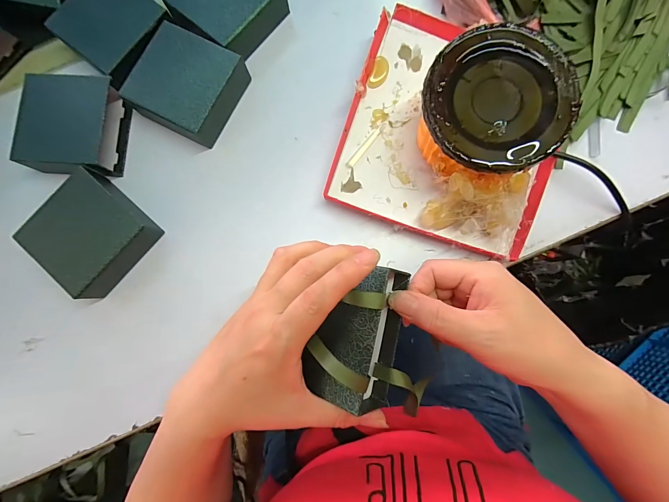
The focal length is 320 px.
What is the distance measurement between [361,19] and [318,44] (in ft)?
0.19

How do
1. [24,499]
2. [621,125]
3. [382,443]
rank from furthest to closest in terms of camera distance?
1. [24,499]
2. [621,125]
3. [382,443]

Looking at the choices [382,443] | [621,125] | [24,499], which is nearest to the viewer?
[382,443]

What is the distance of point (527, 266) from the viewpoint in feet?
1.95

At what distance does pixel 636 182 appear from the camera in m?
0.31

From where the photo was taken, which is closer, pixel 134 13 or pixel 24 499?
pixel 134 13

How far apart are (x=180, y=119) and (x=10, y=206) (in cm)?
26.4

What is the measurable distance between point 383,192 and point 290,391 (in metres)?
0.20

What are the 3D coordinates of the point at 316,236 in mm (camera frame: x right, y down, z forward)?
(-19, -15, 334)

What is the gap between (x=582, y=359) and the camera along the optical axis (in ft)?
0.65

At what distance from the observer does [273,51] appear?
1.140ft

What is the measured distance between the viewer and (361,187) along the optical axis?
320mm

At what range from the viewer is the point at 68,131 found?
0.36 metres

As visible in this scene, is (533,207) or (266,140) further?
(266,140)

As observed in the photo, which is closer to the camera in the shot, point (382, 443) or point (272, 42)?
point (382, 443)

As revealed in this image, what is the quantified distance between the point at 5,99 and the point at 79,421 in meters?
0.52

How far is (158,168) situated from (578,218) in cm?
43.4

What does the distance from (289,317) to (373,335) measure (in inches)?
2.12

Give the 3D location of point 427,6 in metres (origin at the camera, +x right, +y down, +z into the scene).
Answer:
(0.102, -0.268, 0.346)

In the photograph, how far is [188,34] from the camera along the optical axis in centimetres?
31.4

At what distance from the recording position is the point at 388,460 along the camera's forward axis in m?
0.25

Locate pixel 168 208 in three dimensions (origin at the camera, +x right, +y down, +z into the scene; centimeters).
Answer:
(-17.7, -4.6, 33.7)

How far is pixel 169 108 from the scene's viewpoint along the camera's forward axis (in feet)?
1.00
